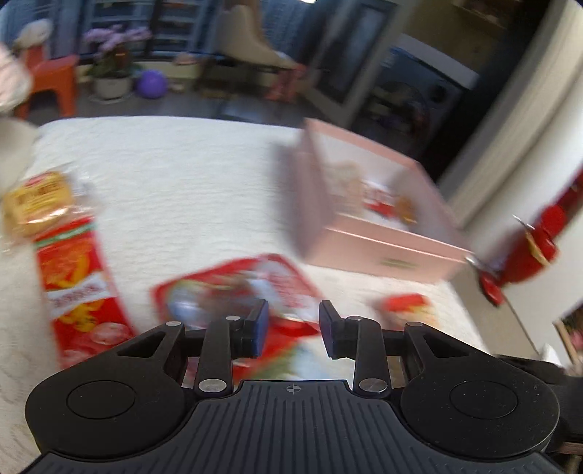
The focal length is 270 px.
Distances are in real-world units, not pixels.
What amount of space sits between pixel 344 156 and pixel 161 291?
31.3 centimetres

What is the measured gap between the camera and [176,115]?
1384 mm

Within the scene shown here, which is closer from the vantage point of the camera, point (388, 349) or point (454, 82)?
point (388, 349)

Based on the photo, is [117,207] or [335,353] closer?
[335,353]

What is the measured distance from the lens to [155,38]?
135.8 cm

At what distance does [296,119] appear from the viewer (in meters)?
1.902

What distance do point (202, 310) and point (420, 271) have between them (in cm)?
23.9

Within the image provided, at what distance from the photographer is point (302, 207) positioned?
0.306 metres

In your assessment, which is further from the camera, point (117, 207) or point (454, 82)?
point (454, 82)

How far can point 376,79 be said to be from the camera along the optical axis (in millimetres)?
1579

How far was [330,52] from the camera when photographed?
1874mm

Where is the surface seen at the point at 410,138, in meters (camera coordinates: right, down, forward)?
(0.710, -0.624, 1.476)

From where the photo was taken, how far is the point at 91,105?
1.167 metres

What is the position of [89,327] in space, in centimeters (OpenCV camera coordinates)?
(-13.4, 5.6, 13.6)

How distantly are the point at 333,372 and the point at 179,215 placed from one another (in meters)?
0.192

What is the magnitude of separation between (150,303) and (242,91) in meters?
2.159

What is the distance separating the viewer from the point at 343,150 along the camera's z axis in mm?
382

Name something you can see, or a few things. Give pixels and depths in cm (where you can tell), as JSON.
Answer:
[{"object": "pink box", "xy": [368, 233], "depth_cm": 23.8}, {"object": "long red packet", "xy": [78, 288], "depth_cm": 14.6}, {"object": "small bread bun packet", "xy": [36, 202]}, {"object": "red snack bag", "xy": [233, 292], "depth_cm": 20.4}, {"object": "white cloth-covered table", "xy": [175, 175], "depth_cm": 27.1}]
